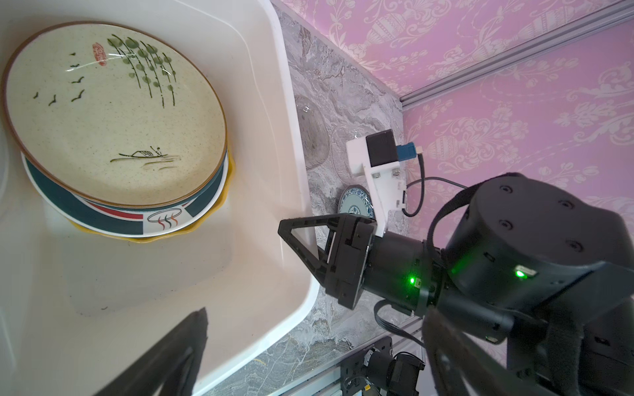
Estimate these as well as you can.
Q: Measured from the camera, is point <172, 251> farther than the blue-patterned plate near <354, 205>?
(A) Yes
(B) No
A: B
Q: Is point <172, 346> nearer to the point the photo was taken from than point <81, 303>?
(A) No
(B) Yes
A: B
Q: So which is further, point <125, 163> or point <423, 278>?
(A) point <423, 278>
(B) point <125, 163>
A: B
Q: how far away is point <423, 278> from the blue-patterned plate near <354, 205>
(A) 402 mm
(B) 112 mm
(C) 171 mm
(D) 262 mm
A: A
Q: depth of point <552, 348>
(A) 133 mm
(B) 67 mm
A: A
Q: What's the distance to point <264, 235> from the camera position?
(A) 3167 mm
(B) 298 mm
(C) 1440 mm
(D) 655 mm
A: B
